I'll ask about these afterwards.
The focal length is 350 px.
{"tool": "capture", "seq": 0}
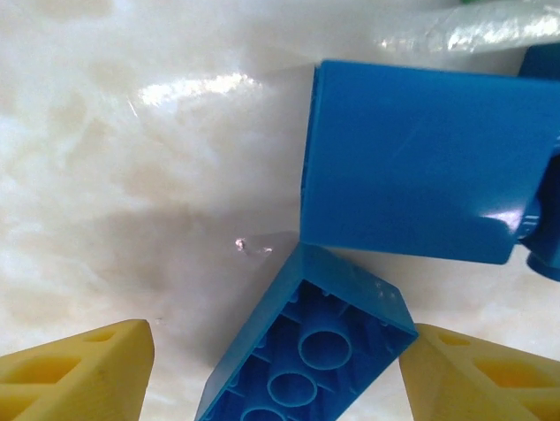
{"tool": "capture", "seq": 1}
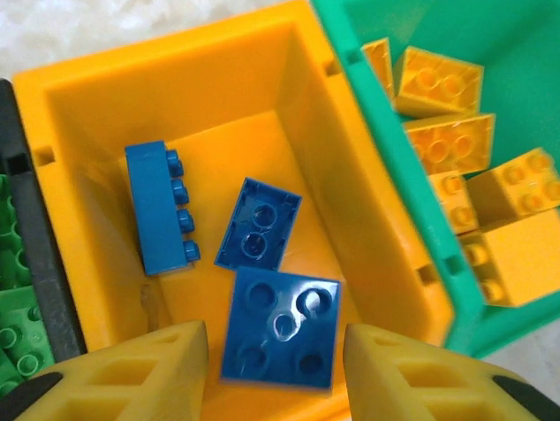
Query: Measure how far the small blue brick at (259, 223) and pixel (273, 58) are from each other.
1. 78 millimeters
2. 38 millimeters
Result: 1.
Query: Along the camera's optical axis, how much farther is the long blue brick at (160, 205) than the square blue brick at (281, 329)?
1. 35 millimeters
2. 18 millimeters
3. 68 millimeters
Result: 3.
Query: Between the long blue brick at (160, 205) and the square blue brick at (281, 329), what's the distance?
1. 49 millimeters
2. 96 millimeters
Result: 2.
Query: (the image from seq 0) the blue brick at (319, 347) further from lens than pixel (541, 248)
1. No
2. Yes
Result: 2.
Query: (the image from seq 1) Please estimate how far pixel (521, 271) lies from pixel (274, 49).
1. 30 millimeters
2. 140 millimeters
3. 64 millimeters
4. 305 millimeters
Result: 2.
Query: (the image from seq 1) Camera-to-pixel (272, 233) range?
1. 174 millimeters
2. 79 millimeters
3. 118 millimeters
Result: 1.
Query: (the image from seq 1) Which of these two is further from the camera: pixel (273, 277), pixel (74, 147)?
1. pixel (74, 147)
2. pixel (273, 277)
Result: 1.
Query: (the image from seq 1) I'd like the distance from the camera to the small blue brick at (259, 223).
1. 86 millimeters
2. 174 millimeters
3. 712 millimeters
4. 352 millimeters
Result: 2.
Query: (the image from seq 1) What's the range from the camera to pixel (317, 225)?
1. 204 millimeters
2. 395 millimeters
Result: 1.
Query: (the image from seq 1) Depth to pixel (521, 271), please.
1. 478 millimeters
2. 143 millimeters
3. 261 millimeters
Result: 2.
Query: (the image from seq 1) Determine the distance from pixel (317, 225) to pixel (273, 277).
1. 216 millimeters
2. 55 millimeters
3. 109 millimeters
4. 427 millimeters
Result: 3.
